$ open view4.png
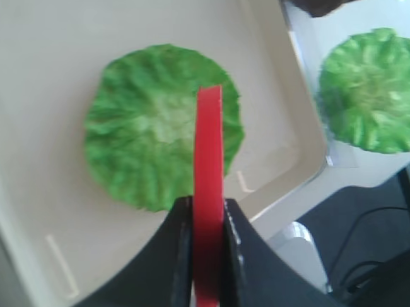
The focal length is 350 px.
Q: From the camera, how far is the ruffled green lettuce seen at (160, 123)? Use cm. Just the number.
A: 24.1
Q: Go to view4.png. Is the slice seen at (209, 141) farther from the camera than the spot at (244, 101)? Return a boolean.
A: false
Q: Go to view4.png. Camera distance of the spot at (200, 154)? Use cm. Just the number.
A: 10.3
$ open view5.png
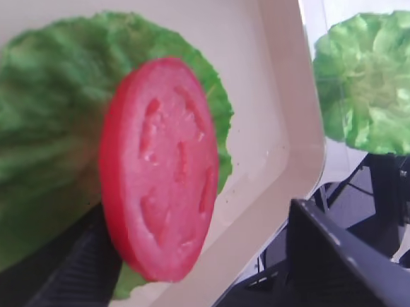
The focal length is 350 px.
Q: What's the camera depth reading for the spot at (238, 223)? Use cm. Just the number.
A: 22.7
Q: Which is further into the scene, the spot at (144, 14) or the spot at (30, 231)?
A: spot at (144, 14)
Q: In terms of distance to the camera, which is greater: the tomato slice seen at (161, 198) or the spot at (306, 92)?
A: spot at (306, 92)
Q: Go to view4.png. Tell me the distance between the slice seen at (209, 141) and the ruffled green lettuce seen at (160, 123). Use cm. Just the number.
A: 14.3
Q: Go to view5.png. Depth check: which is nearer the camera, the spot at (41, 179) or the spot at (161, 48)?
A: spot at (41, 179)
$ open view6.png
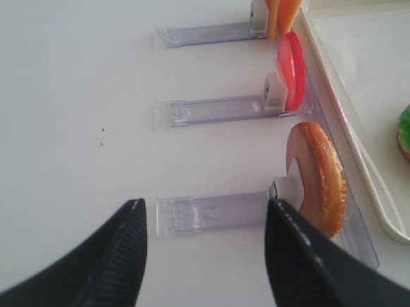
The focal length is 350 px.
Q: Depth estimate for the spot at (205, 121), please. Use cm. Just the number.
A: 39.5
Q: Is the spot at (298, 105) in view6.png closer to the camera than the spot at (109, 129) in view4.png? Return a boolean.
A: false
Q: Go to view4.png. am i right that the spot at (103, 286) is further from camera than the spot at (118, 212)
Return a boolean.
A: false
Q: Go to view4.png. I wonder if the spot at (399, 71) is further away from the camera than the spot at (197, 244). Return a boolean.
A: true
